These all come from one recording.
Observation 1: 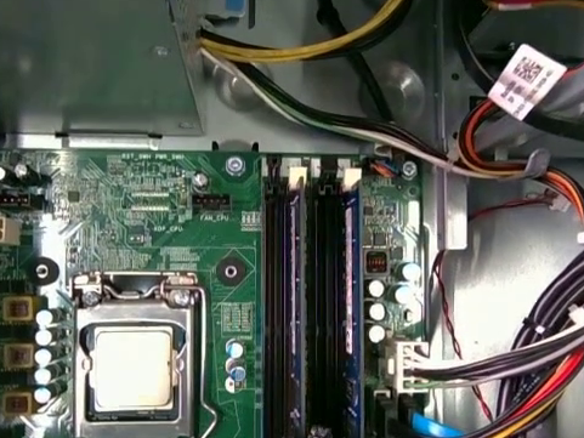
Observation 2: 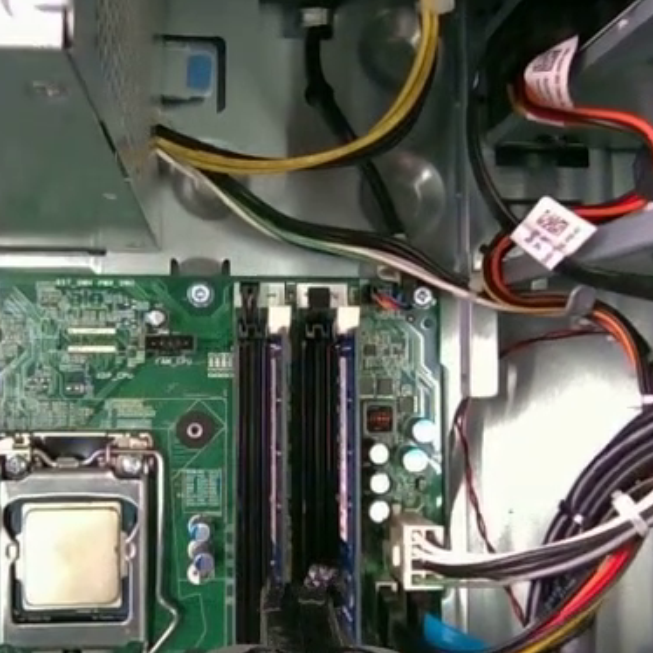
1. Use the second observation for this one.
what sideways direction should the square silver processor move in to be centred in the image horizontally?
Right.
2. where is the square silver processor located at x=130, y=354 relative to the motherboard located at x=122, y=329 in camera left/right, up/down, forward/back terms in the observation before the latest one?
Right by 0.3 centimeters / down by 1.0 centimeters / back by 0.0 centimeters.
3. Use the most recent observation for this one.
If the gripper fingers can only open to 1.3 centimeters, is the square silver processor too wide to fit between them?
Yes.
